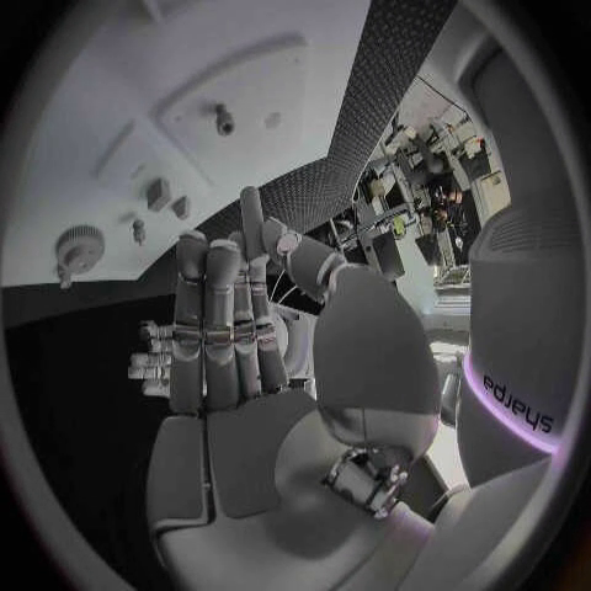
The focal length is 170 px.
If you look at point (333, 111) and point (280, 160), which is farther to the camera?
point (280, 160)

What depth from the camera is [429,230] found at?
2042 millimetres

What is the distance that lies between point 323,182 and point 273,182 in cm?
12.6

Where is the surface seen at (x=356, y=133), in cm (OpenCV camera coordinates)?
(9.6, -18.9, 18.9)

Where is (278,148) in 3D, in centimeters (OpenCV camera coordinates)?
(-1.4, -13.7, 16.5)

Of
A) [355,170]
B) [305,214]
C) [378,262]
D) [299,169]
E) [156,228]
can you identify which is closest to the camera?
[156,228]

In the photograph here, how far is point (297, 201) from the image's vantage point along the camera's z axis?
33.7cm

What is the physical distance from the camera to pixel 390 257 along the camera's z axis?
1150 millimetres

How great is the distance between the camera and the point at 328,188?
344mm

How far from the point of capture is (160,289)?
0.368 m

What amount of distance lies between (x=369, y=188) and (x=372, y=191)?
0.098ft

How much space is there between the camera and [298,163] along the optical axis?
212mm

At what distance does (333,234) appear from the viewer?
1.158m

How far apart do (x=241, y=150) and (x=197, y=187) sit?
61 millimetres

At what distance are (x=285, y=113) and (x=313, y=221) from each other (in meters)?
0.432

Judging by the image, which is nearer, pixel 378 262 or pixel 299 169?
pixel 299 169

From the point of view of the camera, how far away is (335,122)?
155 mm

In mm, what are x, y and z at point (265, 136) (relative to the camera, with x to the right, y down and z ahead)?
(-26, -128, 138)

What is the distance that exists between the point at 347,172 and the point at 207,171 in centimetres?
28.7

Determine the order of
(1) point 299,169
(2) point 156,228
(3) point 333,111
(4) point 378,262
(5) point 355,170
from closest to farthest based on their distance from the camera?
(3) point 333,111 < (2) point 156,228 < (1) point 299,169 < (5) point 355,170 < (4) point 378,262

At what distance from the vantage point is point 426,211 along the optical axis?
182.9cm

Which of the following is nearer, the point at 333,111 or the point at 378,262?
the point at 333,111

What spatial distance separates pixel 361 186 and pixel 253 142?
1.291 metres
